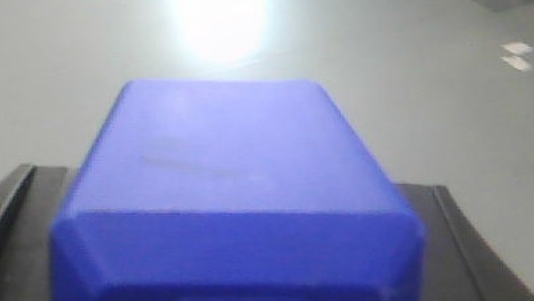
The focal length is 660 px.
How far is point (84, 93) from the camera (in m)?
1.792
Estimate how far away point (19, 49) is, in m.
1.991
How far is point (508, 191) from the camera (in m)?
1.432
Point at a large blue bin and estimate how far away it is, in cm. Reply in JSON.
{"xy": [237, 249], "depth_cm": 7.5}
